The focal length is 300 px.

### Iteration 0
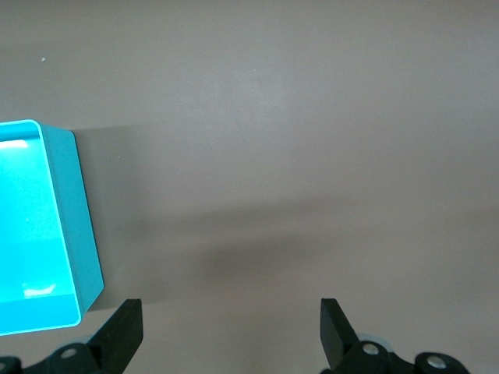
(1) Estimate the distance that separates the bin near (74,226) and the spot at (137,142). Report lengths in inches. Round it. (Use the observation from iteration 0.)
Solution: 7
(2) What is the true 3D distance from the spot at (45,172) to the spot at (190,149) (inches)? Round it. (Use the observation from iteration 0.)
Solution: 10

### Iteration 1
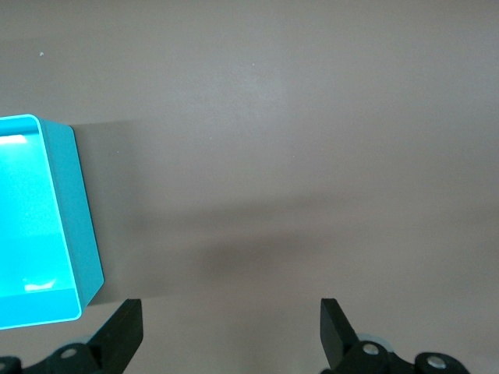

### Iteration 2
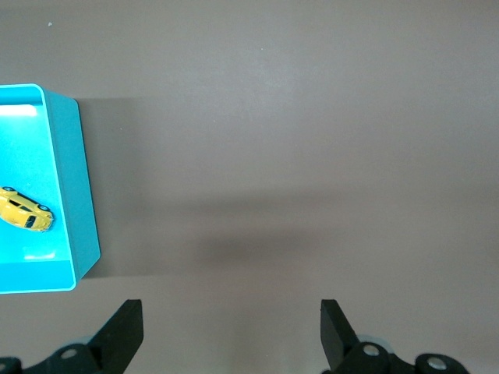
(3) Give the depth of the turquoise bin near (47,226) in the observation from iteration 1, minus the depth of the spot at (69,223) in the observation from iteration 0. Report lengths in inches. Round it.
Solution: 3
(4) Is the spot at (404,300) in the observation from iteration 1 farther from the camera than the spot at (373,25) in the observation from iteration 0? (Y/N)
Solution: Y.
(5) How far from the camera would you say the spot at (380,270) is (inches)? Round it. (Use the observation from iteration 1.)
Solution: 23
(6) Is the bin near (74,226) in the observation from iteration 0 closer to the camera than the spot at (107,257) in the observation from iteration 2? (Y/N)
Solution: Y.
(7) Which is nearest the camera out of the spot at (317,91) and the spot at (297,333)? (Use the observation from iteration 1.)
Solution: spot at (317,91)
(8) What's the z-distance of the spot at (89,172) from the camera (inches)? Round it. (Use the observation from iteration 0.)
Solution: 21
